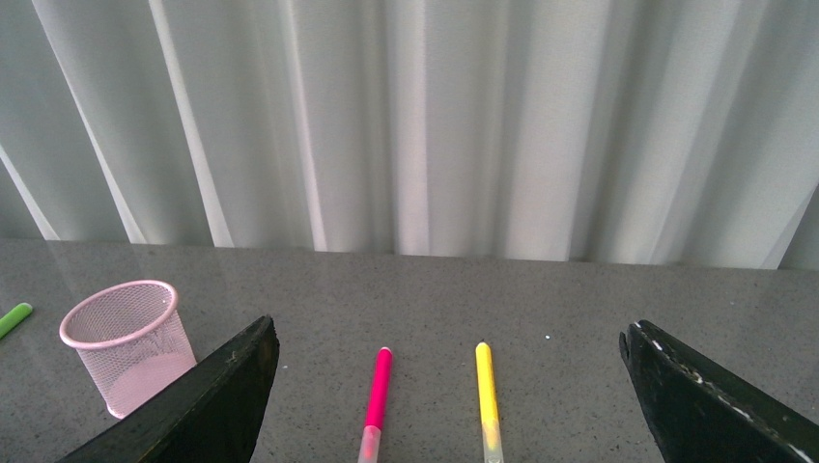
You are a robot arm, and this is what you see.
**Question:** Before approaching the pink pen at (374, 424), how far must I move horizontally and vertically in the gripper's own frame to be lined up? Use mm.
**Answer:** left: 38 mm, then down: 271 mm

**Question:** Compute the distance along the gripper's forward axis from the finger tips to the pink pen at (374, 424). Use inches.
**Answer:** around 5.5 in

